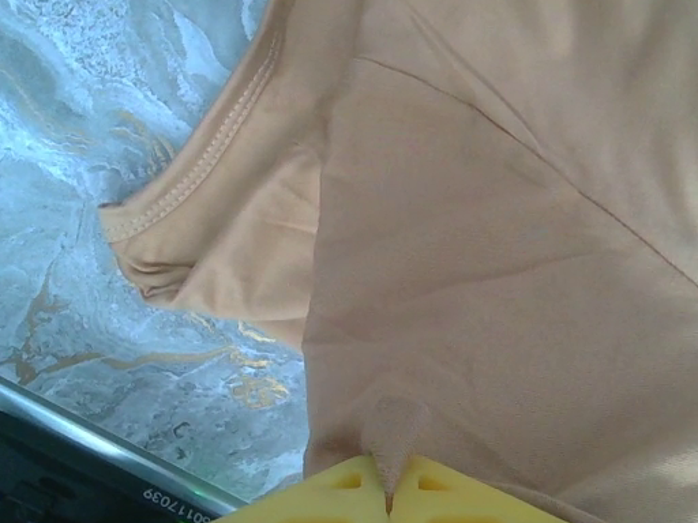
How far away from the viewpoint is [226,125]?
7.43 inches

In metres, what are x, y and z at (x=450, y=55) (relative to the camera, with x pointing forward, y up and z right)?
(0.174, 0.066, 0.033)

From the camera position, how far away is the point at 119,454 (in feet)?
0.77

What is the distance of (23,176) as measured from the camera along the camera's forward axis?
20.0 centimetres

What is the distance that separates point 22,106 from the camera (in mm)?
192

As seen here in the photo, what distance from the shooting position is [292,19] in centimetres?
17.8

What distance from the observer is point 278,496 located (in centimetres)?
7.4

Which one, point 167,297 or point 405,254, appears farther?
point 167,297

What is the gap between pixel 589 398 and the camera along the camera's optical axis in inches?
6.99

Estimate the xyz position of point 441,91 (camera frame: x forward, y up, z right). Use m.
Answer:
(0.178, 0.056, 0.031)

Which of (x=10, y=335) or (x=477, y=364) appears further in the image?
(x=10, y=335)

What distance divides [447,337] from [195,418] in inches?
4.62

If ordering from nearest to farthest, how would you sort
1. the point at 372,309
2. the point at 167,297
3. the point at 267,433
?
the point at 372,309
the point at 167,297
the point at 267,433

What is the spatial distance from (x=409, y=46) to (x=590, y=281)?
10.1 centimetres

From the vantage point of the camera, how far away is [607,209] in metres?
0.18

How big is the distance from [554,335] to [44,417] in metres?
0.21

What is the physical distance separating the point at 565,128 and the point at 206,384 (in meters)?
0.17

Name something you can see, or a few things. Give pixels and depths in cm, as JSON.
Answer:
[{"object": "orange cloth", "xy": [524, 206], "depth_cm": 18.2}]
